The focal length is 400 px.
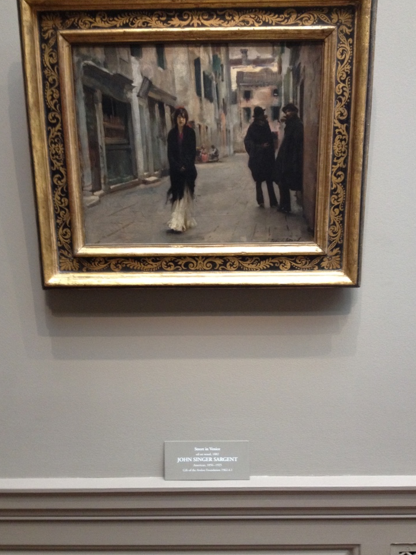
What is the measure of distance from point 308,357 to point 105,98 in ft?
2.80

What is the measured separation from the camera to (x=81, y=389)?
1138 millimetres

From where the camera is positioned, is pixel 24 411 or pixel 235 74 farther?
pixel 24 411

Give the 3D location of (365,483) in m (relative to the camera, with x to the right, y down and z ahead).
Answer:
(0.44, 0.58, 1.15)

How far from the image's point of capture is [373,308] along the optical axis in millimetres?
1112

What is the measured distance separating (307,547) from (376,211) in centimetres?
99

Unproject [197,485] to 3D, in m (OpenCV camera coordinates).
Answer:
(-0.03, 0.58, 1.13)

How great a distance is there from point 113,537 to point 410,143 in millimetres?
1366

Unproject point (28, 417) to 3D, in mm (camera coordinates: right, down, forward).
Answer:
(-510, 396, 1148)

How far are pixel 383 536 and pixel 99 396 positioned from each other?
0.91 meters

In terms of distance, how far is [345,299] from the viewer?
43.4 inches

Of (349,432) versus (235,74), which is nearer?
(235,74)

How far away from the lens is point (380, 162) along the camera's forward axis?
1049 mm

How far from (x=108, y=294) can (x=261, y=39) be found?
2.41 feet

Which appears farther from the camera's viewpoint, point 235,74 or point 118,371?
point 118,371

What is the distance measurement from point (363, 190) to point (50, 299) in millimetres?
860

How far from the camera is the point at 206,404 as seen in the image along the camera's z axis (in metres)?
1.14

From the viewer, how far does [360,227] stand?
39.6 inches

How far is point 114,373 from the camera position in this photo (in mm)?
1132

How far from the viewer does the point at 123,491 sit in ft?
3.75

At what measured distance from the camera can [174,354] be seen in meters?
1.12
